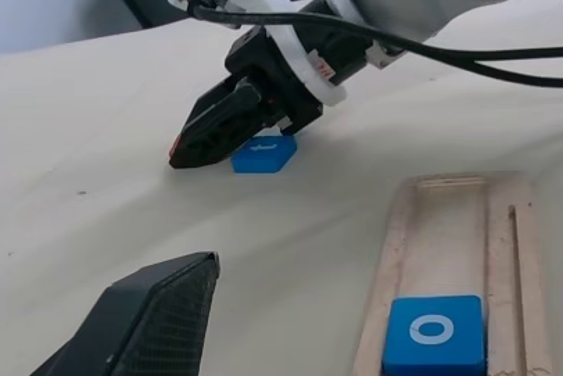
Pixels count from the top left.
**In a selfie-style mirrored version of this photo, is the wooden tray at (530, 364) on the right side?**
no

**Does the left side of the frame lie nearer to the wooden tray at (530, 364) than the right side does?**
no

